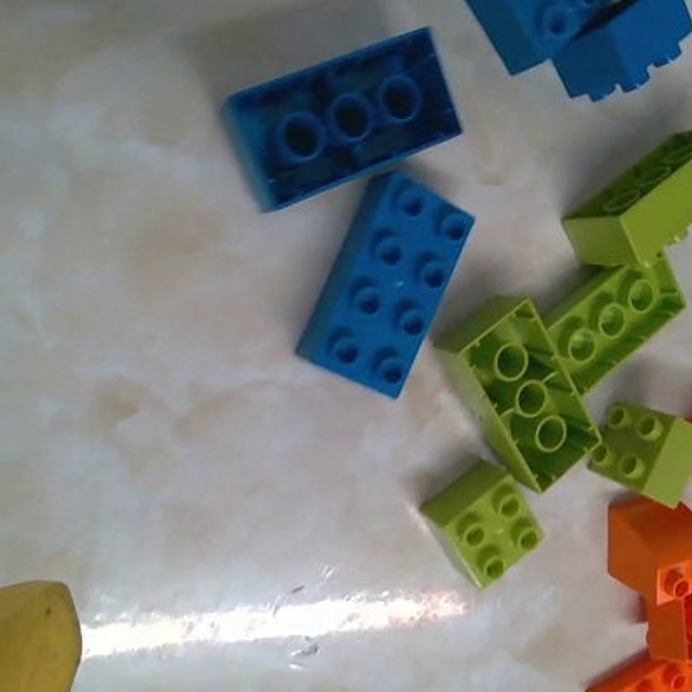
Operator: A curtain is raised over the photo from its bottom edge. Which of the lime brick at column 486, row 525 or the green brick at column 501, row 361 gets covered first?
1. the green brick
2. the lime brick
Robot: 2. the lime brick
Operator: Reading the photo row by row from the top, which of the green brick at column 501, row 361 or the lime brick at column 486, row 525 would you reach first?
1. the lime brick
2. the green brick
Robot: 2. the green brick
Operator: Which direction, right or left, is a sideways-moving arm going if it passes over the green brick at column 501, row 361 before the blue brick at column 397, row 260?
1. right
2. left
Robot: 2. left
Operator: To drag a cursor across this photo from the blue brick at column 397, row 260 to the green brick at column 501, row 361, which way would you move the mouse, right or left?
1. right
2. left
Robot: 1. right
